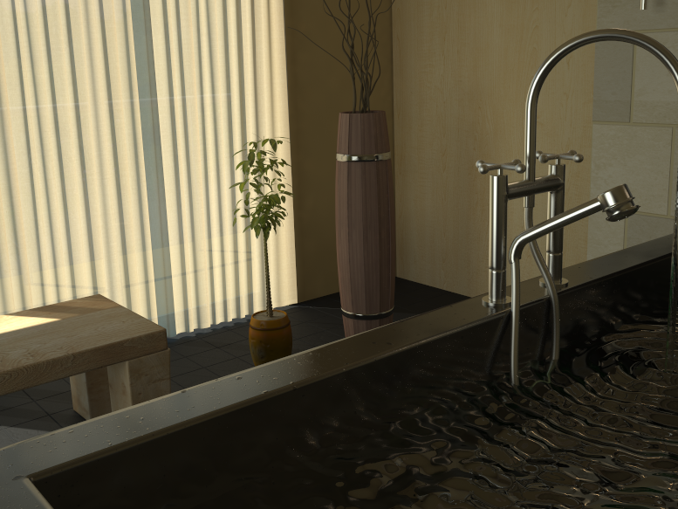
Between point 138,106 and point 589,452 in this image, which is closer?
point 589,452

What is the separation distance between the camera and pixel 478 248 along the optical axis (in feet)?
12.4

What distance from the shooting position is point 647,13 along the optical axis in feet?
8.44

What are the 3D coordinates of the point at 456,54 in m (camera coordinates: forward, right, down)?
(3.66, 0.56, -0.95)

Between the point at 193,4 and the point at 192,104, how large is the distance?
1.35 ft

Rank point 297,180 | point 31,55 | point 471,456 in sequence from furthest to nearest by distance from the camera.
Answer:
point 297,180 > point 31,55 > point 471,456

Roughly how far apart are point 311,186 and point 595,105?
148 centimetres

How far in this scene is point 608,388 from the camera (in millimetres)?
1278

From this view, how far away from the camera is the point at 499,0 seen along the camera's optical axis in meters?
3.41

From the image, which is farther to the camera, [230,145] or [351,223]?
[230,145]

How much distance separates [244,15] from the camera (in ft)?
11.0

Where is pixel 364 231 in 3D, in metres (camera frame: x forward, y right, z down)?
(3.03, 0.10, -0.09)

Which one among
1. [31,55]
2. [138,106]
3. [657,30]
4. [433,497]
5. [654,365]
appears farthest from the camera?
[138,106]

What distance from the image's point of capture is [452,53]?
3.68 metres

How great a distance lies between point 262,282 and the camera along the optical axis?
367cm

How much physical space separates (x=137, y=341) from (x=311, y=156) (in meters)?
1.72

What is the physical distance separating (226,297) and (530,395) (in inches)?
95.5

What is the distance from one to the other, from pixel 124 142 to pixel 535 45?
70.0 inches

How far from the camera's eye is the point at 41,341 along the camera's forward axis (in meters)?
2.27

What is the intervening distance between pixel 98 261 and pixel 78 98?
2.13ft

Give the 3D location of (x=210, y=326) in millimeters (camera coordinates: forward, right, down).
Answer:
(3565, -591, 333)

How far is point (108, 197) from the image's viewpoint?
311cm
